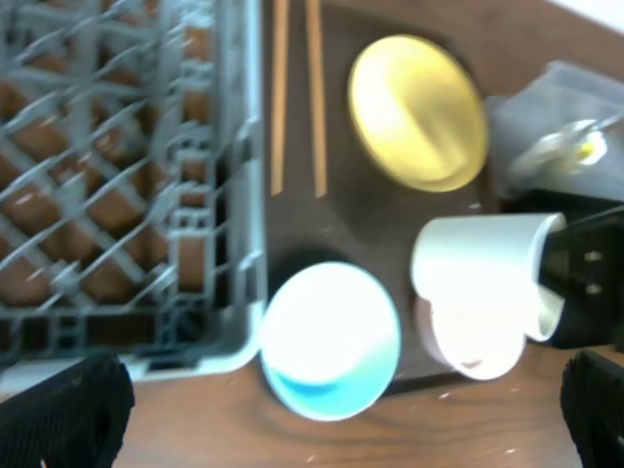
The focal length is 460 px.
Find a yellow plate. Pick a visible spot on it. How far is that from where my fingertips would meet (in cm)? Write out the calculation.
Where the fingertips would meet: at (335, 377), depth ≈ 9.5 cm
Yellow plate: at (416, 109), depth ≈ 52.5 cm
Ahead = object depth − fingertip depth = 52.5 − 9.5 = 43.0 cm
Right of the fingertips ≈ 8.8 cm
Down from the fingertips ≈ -15.5 cm
Straight-line distance = √(ahead² + right² + down²) = √(43.0² + 8.8² + (-15.5)²) = 46.5 cm
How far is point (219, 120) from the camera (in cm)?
37.5
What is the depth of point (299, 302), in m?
0.40
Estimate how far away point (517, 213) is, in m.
0.56
